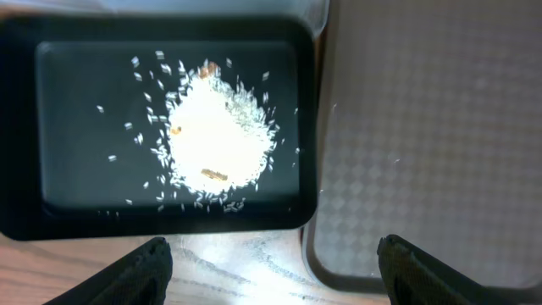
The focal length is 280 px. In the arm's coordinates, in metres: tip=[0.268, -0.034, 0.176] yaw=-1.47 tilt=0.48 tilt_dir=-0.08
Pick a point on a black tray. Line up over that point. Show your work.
Black tray: at (49, 45)
Spot straight below the gripper: (254, 188)
Offset right in the picture ≈ -0.195 m
Offset up in the picture ≈ 0.135 m
Picture right, in the arm's axes = (cos(yaw), sin(yaw)) = (cos(-1.47), sin(-1.47)) = (0.101, -0.995)
Picture up, in the arm's axes = (-sin(yaw), cos(yaw)) = (0.995, 0.101)
Move = offset right · picture right + offset up · picture up = -0.195 · (0.101, -0.995) + 0.135 · (0.995, 0.101) = (0.115, 0.208) m
New position = tip + move = (0.268, -0.034) + (0.115, 0.208) = (0.383, 0.174) m
Distance to move = √(0.115² + 0.208²) = 0.238 m
Lined up to begin with (within 0.02 m)? 0.238 ≥ 0.02, so no
